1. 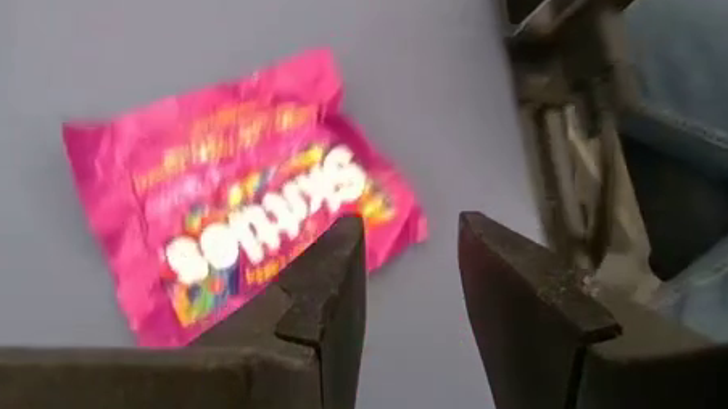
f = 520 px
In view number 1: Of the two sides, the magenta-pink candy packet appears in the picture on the left.
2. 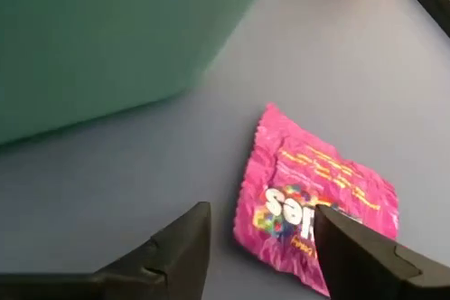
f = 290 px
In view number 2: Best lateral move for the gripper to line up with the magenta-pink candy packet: right.
